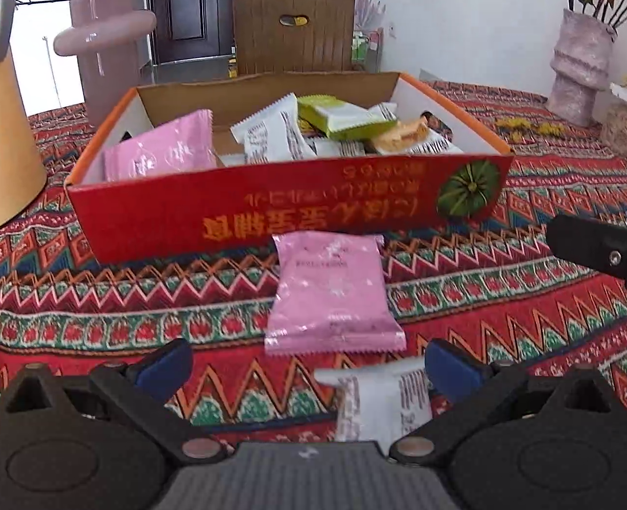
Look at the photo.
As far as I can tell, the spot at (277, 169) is 212 millimetres from the camera.
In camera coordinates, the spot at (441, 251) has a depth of 262 millimetres.
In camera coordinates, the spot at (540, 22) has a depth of 721 millimetres.
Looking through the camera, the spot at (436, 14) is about 1222 millimetres away.
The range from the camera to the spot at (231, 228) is 238 millimetres.
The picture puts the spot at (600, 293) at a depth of 231 millimetres.
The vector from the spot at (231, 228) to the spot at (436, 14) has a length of 1500 millimetres.
